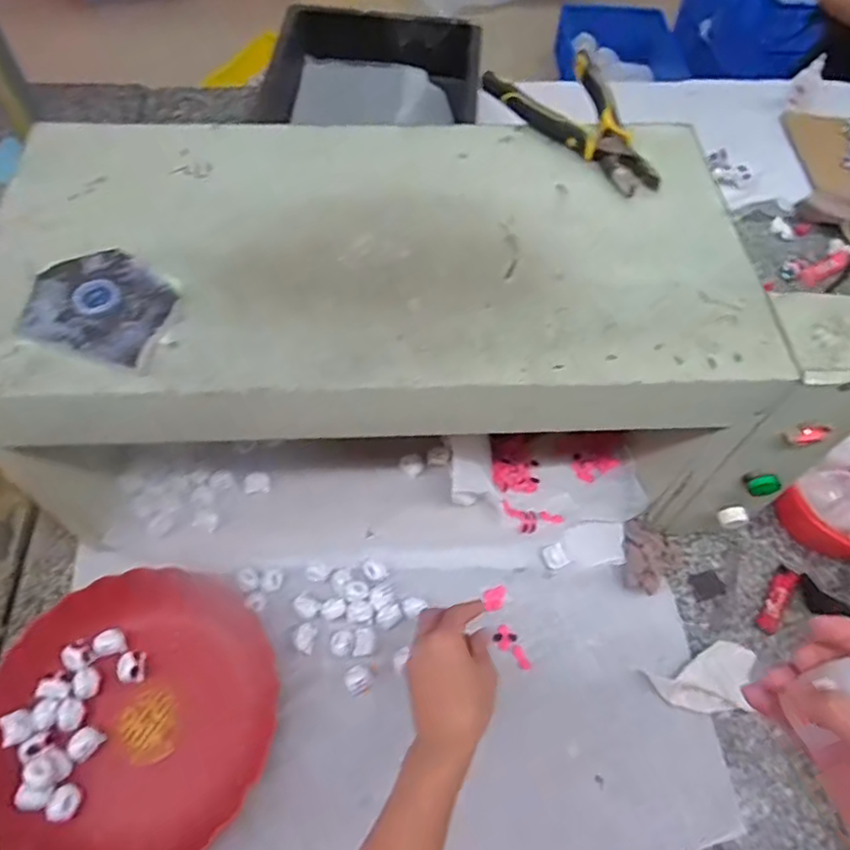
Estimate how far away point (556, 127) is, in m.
0.553
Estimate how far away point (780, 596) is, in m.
0.641
